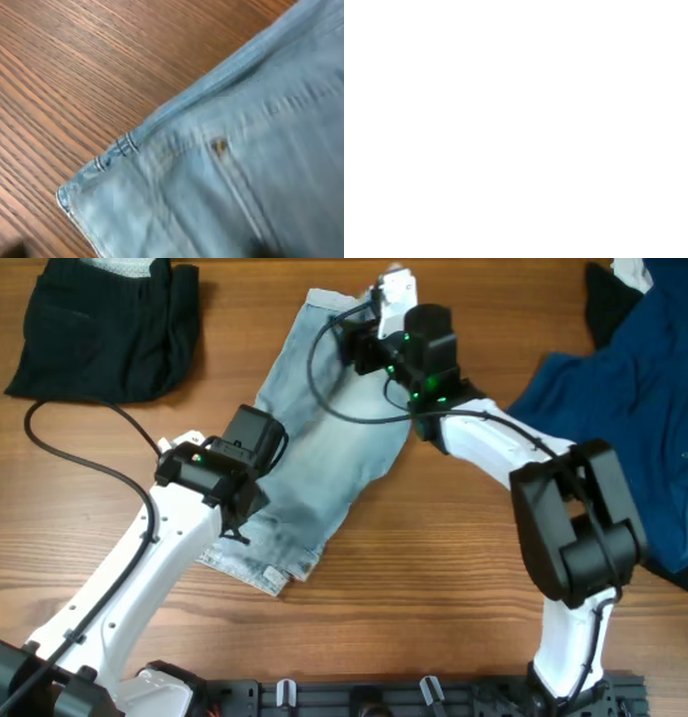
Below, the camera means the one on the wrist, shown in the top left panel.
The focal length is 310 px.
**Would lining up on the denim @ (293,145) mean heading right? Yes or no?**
Yes

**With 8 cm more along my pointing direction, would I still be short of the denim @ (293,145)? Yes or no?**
Yes

